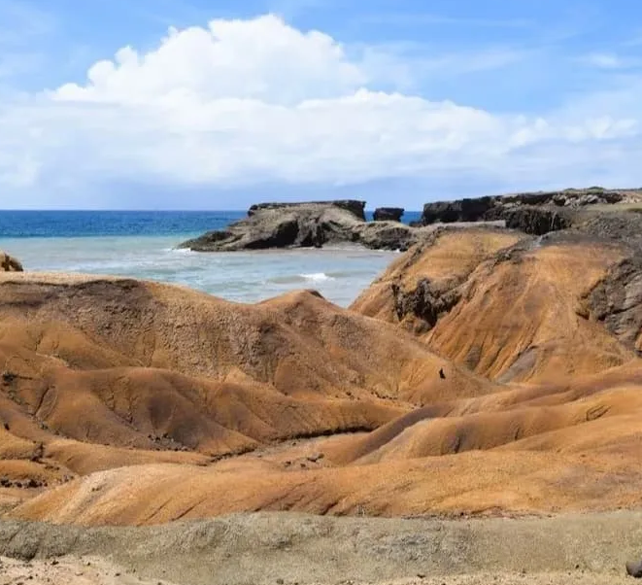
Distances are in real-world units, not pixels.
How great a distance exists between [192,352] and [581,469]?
54.9 feet

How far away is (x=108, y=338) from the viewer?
28.5 meters

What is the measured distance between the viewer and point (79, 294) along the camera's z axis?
97.1ft

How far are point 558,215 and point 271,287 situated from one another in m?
20.3

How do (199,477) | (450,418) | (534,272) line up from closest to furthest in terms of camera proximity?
(199,477)
(450,418)
(534,272)

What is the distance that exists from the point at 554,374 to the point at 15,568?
23228mm

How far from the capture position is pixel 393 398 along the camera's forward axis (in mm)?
30007

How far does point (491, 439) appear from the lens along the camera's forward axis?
60.8ft

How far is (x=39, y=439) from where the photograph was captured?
22.8 meters

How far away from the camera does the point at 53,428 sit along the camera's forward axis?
78.3ft

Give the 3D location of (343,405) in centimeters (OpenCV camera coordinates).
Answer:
(65, 329, 2775)

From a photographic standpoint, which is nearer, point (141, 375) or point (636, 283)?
point (141, 375)

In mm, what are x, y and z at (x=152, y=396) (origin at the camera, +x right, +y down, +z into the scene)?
(-4477, 2766, 25408)

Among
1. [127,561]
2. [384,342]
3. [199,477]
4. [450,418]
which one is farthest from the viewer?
[384,342]

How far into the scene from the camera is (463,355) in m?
37.1

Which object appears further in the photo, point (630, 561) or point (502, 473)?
point (502, 473)

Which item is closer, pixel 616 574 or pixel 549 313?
pixel 616 574

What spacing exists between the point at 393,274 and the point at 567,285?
35.5 feet

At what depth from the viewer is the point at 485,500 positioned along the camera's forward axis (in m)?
13.5

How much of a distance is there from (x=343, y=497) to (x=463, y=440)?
5279 mm

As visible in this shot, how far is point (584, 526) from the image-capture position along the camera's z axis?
11950 mm

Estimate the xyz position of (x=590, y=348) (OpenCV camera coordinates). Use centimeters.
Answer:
(957, 199, 3362)

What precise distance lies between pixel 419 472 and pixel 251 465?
5750 millimetres
